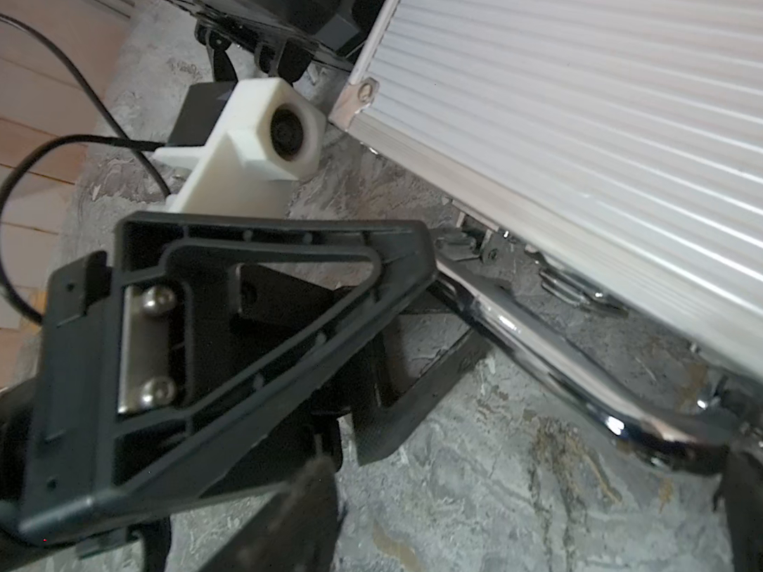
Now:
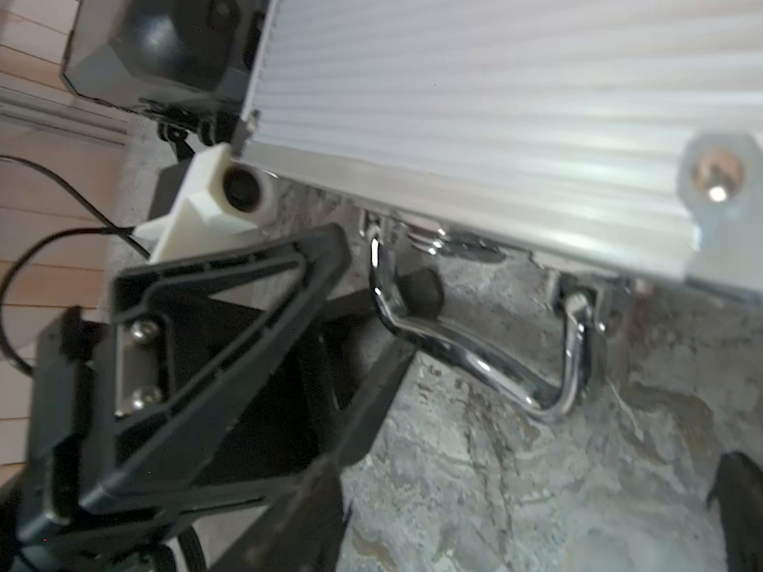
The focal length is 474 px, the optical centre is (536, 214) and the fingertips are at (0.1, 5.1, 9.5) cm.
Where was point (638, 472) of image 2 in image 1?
out of view
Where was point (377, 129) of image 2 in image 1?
[537, 162]
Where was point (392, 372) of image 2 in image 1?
[448, 382]
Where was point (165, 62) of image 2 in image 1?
out of view
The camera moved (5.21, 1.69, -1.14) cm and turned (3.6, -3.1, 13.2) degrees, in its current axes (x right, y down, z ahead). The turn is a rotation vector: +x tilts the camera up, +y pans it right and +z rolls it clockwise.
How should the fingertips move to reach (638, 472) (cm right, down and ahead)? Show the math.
Match in image 1: out of view, so can't triangulate
Depth by eye ≈ 12.8 cm
Right of the camera ≈ 2.8 cm
Down from the camera ≈ 6.5 cm
From the fingertips = (right, down, depth) − fingertips = (2.8, 6.5, 12.8) − (0.1, 5.1, 9.5) = (2.7, 1.4, 3.3) cm
Would closing now pinch that exact spot? no
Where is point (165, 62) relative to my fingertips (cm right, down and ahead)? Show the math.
Match in image 1: out of view, so can't triangulate
Depth by eye ≈ 19.8 cm
Right of the camera ≈ -15.5 cm
Down from the camera ≈ -5.9 cm
From the fingertips = (right, down, depth) − fingertips = (-15.5, -5.9, 19.8) − (0.1, 5.1, 9.5) = (-15.6, -11.0, 10.3) cm
Would closing now pinch that exact spot? no
